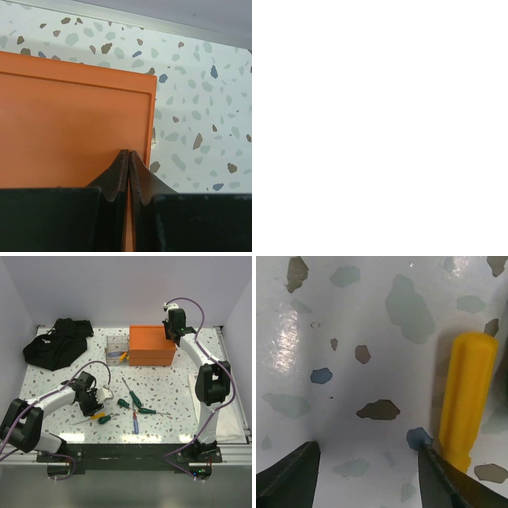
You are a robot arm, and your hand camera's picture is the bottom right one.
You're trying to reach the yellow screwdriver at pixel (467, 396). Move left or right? right
